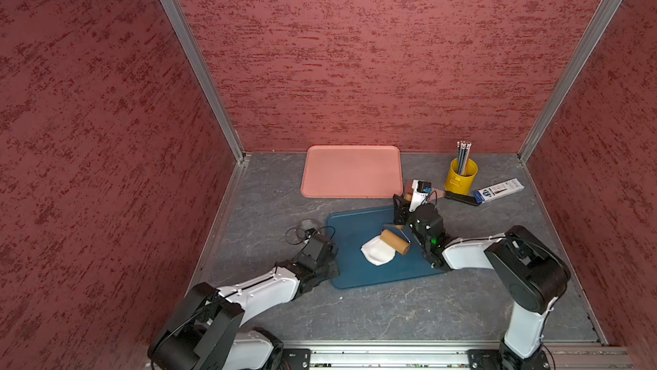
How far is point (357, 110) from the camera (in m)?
1.105
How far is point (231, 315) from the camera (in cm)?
43.8
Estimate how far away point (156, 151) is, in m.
0.786
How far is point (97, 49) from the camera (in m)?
0.608
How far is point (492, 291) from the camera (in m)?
0.884
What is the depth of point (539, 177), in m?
1.179
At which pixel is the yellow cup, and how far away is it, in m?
(456, 183), 1.042 m
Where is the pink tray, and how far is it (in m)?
(328, 171), 1.179 m
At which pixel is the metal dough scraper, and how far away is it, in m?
(472, 199), 1.079 m
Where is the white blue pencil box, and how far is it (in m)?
(488, 193), 1.096 m
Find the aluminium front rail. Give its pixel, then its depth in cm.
(583, 366), 76.8 cm
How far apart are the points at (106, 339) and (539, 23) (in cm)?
134.8
